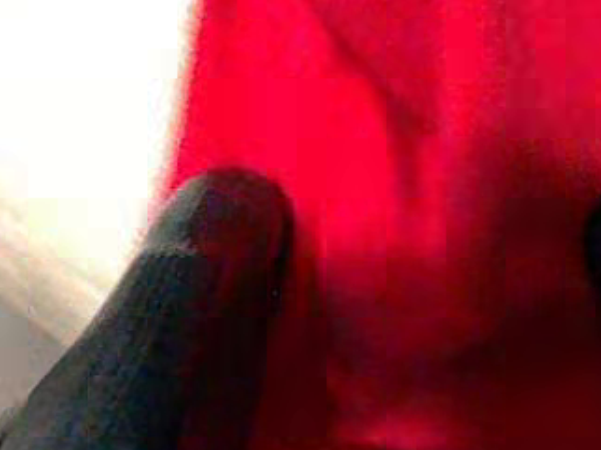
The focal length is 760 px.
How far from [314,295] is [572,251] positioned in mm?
34

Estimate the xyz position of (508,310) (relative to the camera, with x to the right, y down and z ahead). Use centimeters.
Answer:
(2.7, 1.1, 9.5)

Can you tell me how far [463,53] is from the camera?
90mm

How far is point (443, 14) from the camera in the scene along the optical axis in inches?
3.57

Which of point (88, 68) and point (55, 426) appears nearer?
point (55, 426)

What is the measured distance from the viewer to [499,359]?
0.315 feet

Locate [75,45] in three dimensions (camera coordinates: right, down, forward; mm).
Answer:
(-34, -28, 118)

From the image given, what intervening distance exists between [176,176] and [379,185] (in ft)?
0.098

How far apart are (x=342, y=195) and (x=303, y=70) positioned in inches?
0.69

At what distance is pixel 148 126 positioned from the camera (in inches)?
4.67

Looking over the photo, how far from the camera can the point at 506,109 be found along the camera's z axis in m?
0.091

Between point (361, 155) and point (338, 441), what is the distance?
1.45 inches

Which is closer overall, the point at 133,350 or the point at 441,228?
the point at 133,350

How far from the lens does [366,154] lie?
3.83 inches

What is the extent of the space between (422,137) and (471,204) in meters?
0.011

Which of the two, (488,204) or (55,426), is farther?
(488,204)

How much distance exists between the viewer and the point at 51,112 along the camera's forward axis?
0.120m

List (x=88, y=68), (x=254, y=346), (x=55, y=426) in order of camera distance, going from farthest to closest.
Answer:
(x=88, y=68) → (x=254, y=346) → (x=55, y=426)

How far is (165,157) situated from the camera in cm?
10.9

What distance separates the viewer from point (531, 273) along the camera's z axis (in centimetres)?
9.5

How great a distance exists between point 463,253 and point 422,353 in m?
0.014

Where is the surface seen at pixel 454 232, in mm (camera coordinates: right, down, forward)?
(19, 1, 91)

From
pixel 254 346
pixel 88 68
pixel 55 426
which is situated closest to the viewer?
pixel 55 426
